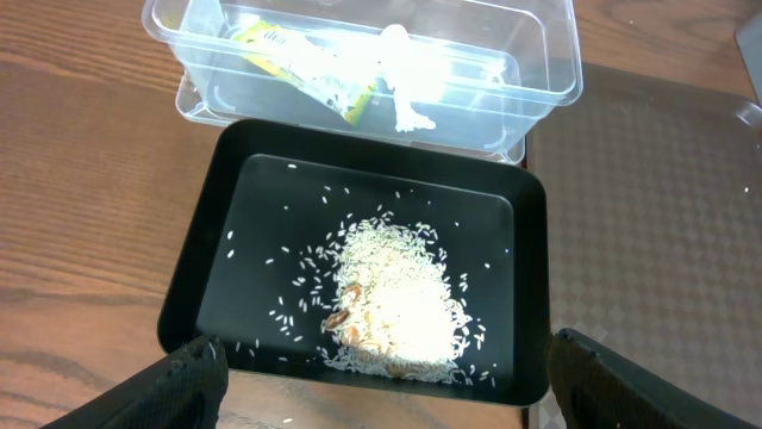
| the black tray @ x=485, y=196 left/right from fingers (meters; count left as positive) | -0.093 |
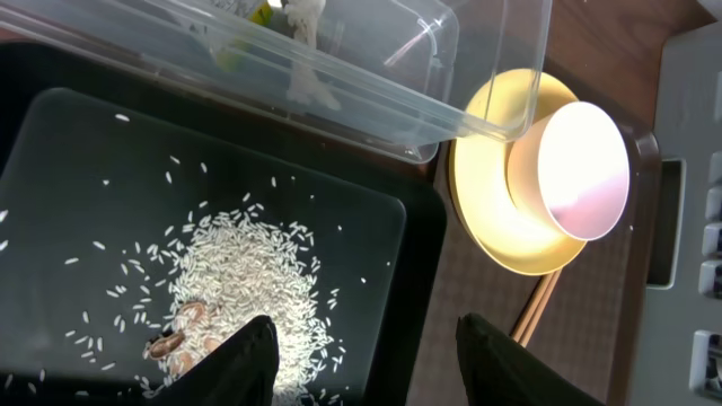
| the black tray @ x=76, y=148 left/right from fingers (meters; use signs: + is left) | 0.163 |
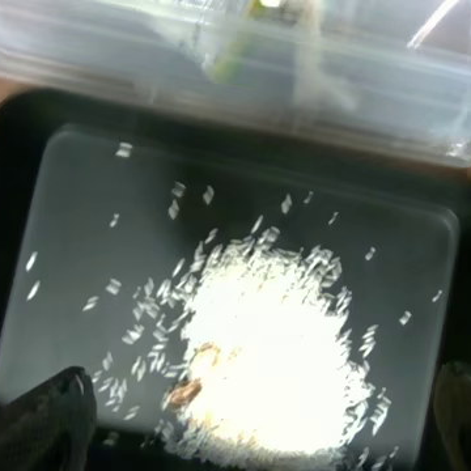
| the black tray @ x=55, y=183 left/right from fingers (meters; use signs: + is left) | 0.113 |
